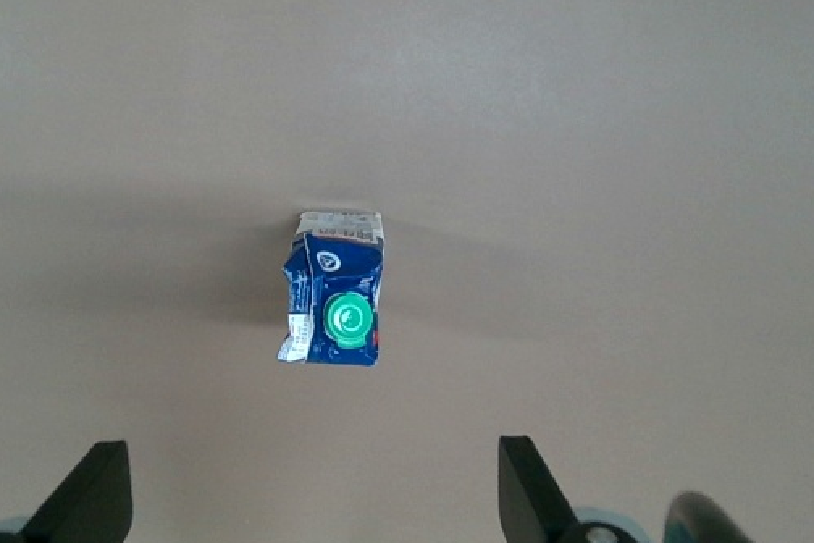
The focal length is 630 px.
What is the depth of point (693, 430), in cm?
63.0
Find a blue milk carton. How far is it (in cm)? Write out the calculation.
Pixel: (336, 262)
Opposite edges: (289, 284), (378, 290)
Size in pixels = √((378 − 289)² + (290 − 284)²) = 89 px
True size ≈ 5.8 cm
Depth = focal length × true size ÷ size in pixels = 630 × 5.8 ÷ 89 = 41.1 cm
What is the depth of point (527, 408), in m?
0.63
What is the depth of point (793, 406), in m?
0.63
